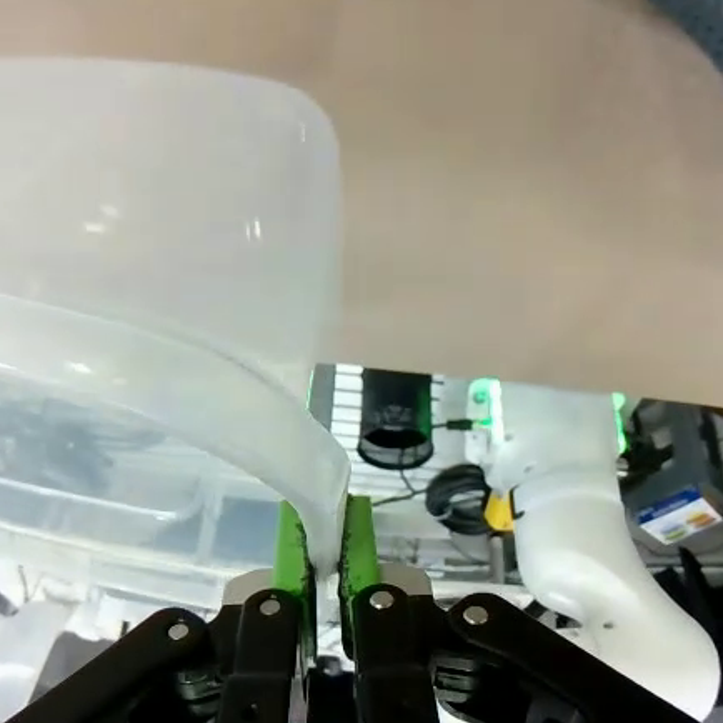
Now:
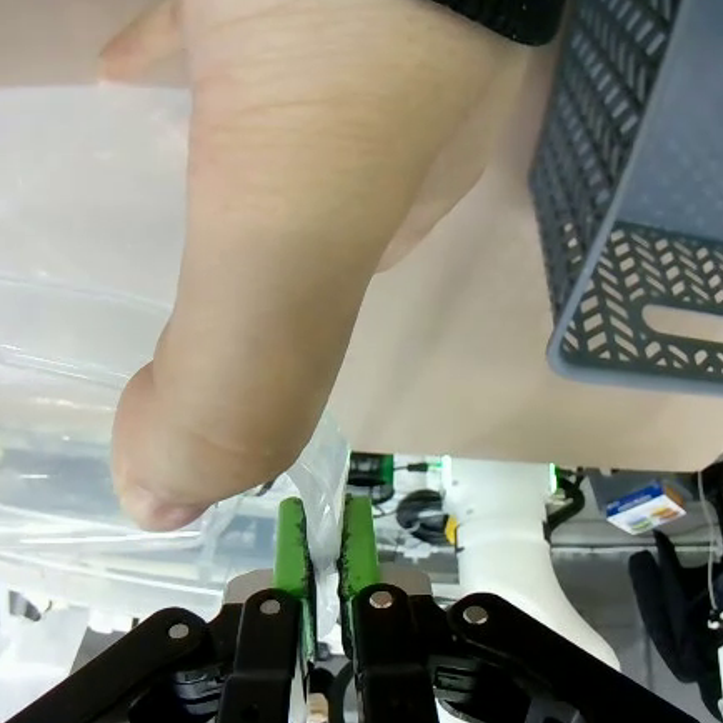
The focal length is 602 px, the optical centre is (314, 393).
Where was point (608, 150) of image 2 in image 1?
out of view
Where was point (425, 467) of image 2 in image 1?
[468, 424]
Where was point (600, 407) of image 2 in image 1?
[702, 307]
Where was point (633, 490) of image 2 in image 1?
[669, 494]
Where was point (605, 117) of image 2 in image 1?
out of view
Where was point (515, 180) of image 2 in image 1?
out of view
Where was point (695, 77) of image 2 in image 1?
out of view
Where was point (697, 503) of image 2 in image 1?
out of view
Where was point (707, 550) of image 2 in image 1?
out of view
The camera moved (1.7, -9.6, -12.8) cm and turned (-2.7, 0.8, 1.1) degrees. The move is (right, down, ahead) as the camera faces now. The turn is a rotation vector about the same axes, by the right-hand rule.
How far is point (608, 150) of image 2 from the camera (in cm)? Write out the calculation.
Same point in image 1: out of view, so can't triangulate
Depth by eye ≈ 20.6 cm
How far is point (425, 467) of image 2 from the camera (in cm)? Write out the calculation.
Same point in image 1: (468, 424)
Lens distortion: small
With the camera's turn undone = (468, 424) rotated by (2.7, -0.8, -1.1) degrees = (459, 393)
Parallax in y = 393 - 467 = -74 px
Pixels from centre = 393 - 393 = 0 px
Depth = (focal length · move down - pixels from centre · move ahead) / parallax = (602 · (-9.6) - 0 · (-12.8)) / (-74) = (-5779.2 - 0) / (-74) = -5779.2 / (-74) = 78.1 cm
